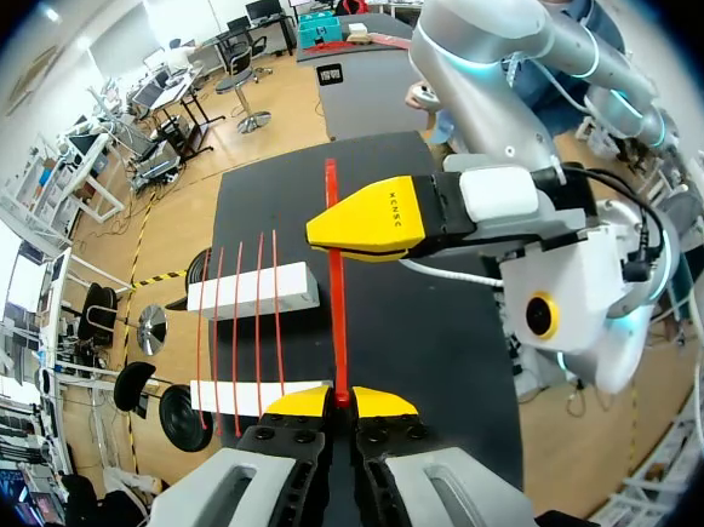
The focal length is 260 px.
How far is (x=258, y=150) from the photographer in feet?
6.470

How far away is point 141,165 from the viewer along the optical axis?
5.914ft

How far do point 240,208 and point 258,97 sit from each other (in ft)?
8.647

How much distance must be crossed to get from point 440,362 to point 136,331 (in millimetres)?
2093

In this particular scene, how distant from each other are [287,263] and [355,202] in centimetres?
53.5

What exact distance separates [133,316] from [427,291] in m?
2.135

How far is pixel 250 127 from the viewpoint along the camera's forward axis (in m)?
2.111

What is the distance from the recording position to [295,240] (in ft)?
2.091

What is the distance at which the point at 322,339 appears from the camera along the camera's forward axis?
20.83 inches

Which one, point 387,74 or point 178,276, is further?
point 178,276

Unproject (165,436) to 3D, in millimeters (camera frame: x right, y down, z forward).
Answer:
(-1251, 1143, 1072)

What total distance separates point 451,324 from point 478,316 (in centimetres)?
6.7

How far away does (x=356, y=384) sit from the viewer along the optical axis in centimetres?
48.5

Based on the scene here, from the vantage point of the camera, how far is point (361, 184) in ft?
2.260

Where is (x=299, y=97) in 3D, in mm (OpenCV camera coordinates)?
(-538, -1786, 2289)

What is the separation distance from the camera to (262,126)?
7.000 feet

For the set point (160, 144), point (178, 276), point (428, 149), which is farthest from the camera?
point (160, 144)

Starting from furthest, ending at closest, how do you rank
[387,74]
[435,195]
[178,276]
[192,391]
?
[178,276] > [387,74] > [192,391] > [435,195]

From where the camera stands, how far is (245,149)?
6.604 ft

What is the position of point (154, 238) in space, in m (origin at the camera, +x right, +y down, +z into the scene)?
(-1.711, -0.250, 1.744)

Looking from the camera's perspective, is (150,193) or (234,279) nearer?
(234,279)

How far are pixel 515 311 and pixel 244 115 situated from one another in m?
3.008

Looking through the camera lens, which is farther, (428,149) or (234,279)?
(428,149)
